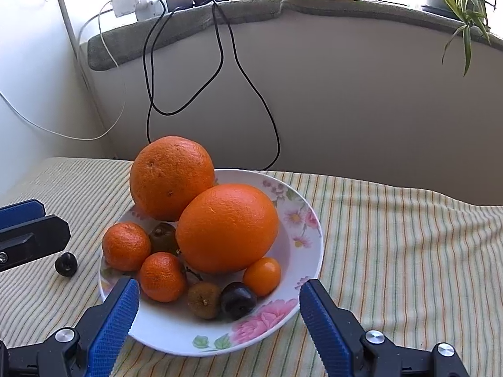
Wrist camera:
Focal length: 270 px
From the camera's viewpoint, the closer of the small dark fruit at [66, 264] and the dark plum at [238, 301] is the dark plum.
The estimated distance from the small dark fruit at [66, 264] to the kumquat at [262, 277] is 0.185 metres.
A gripper closing on the brown kiwi at [205, 301] needs an opening of about 0.021 metres.
